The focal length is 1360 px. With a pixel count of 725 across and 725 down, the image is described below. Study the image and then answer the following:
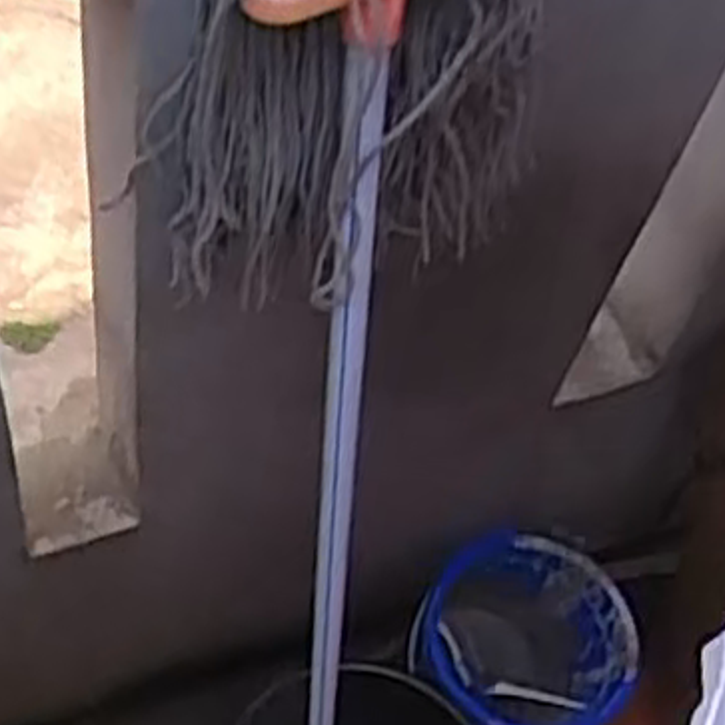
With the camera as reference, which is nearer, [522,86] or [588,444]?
[522,86]

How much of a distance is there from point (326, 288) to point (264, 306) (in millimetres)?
66

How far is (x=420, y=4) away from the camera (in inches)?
28.20

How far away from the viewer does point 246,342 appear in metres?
0.905

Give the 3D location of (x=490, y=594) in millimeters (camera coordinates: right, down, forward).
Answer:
(152, 277, 1644)

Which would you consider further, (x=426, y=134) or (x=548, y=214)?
(x=548, y=214)

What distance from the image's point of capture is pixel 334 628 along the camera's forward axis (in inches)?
51.98

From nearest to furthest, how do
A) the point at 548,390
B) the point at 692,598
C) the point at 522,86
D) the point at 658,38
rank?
the point at 522,86 → the point at 658,38 → the point at 548,390 → the point at 692,598

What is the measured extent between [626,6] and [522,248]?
0.224 meters

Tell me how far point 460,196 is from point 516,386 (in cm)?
41.5

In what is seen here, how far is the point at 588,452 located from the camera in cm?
143.5

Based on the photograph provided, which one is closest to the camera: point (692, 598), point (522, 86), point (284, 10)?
point (284, 10)

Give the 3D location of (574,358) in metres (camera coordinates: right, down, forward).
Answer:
(0.187, 0.000, 1.285)

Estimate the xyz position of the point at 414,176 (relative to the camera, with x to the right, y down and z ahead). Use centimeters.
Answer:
(2.8, -10.7, 84.4)

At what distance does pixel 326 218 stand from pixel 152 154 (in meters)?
0.106

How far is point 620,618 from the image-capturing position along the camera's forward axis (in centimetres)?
155.9

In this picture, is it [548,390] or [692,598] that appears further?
[692,598]

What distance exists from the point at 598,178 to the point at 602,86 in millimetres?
121

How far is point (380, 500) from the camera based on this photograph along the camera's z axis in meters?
1.433

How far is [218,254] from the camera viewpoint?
80.8cm

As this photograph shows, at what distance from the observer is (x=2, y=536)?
1.142 metres

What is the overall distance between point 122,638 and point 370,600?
0.354 m

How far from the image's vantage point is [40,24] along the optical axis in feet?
8.077
